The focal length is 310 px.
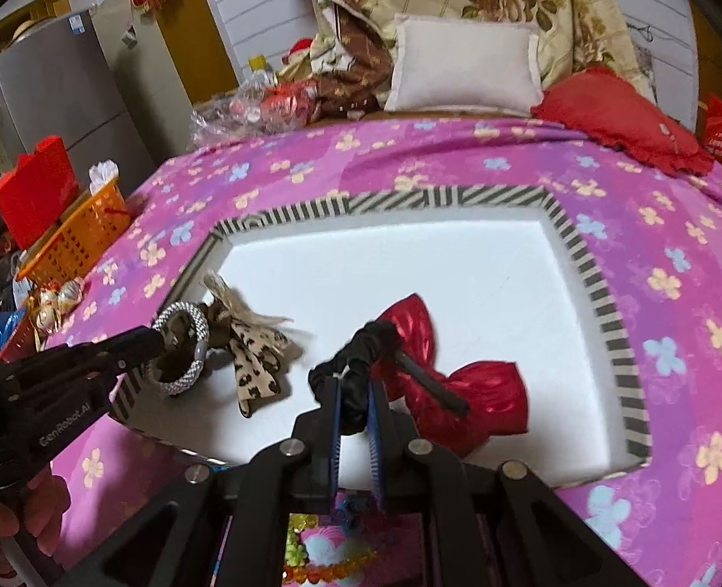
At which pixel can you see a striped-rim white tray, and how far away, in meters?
[592, 286], 0.153 meters

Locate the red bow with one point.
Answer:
(468,392)

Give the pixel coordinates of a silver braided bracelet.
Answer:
[185,347]

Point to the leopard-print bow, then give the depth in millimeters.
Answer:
(255,362), 184 millimeters

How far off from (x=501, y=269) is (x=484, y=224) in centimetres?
5.6

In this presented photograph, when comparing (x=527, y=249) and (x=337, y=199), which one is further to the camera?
(x=337, y=199)

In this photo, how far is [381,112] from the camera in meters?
0.71

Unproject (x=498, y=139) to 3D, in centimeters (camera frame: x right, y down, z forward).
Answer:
(19.4, -21.8, 36.0)

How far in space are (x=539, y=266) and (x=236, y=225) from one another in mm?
286

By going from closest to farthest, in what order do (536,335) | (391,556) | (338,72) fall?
(391,556), (536,335), (338,72)

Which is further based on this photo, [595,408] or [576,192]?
[576,192]

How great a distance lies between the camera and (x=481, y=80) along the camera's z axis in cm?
55.5

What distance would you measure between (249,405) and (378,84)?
81.4 centimetres

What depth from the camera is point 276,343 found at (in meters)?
0.18

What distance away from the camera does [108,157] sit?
0.90m

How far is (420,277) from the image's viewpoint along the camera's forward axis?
225mm

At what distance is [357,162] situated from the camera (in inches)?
14.35

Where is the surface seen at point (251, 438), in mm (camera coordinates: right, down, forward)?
(-66, 88, 163)

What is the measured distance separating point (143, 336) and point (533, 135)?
0.51m

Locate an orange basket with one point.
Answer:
(78, 236)

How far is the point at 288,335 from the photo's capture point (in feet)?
0.70

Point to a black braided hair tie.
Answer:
(358, 357)

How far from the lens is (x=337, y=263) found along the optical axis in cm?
25.5
